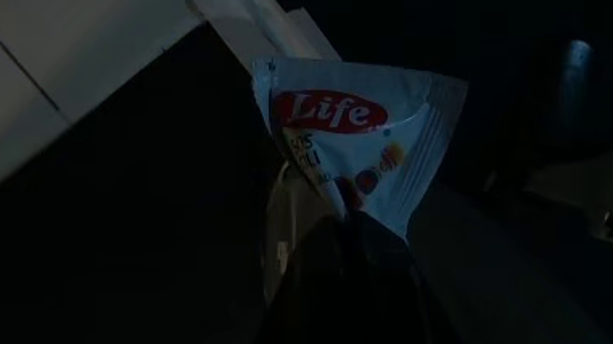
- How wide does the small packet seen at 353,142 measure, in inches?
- 1.5 inches
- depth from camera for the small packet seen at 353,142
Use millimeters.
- 118 millimeters
